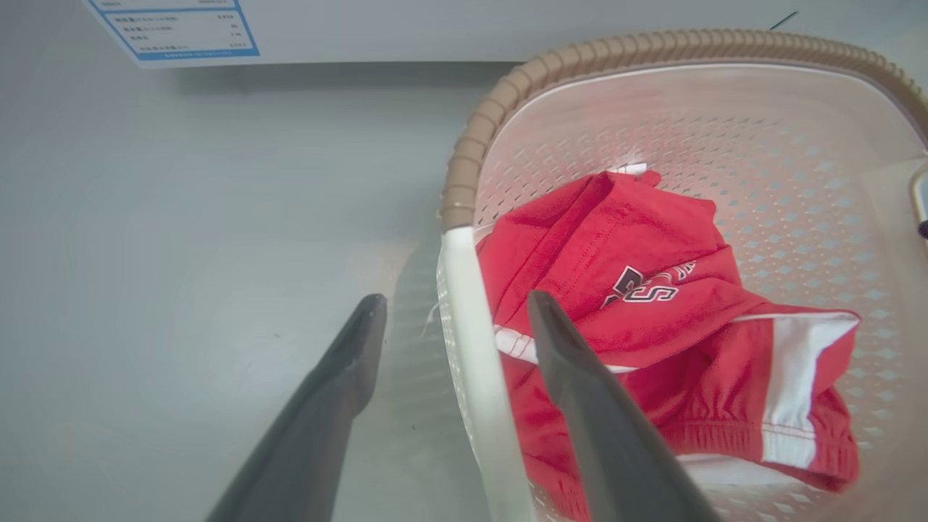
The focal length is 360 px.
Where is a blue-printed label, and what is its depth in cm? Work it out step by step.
Pixel: (172, 30)
Endpoints: (114, 30), (249, 30)
Size in pixels = 249 - 114 = 135 px
Actual size ~ 6.8 cm
Distance = focal length * actual size / size in pixels = 360 * 6.8 / 135 = 18.1 cm
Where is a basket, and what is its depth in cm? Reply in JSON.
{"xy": [774, 120], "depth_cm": 20.5}
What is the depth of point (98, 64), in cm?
22.1
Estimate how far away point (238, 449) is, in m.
0.21
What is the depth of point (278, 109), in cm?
24.5
